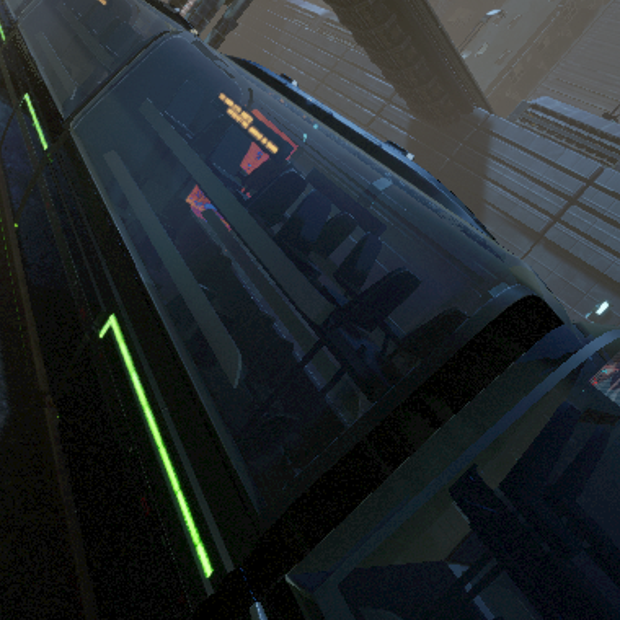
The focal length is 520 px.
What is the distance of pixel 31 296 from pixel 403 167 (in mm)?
6235

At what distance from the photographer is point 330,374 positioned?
7.19m

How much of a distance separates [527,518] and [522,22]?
46.0 m

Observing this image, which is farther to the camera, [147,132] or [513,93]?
[513,93]

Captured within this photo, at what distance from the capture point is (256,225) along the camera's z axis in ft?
18.3

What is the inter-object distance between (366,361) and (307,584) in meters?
2.52

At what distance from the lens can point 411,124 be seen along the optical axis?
88.2 ft

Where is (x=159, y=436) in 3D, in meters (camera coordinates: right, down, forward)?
(-1.46, 1.17, 5.11)

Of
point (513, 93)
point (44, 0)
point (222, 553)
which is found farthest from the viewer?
point (513, 93)

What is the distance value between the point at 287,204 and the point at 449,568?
4.38 m

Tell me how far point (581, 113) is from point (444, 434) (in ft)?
75.9

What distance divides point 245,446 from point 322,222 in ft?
8.39

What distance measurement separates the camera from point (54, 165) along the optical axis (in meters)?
8.95

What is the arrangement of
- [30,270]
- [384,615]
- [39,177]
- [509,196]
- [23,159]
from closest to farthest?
[384,615] → [30,270] → [39,177] → [23,159] → [509,196]

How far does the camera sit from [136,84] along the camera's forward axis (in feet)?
29.1

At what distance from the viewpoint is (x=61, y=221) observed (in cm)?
796

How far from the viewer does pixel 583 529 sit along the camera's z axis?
451 cm

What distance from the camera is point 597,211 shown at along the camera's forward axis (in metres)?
20.4

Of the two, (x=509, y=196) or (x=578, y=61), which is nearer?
(x=509, y=196)

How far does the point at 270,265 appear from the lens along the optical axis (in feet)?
17.3

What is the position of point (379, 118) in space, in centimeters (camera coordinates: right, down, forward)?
(383, -1088, 2841)

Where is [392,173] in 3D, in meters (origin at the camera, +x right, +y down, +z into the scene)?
(0.90, -1.55, 5.73)

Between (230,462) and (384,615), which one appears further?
(230,462)
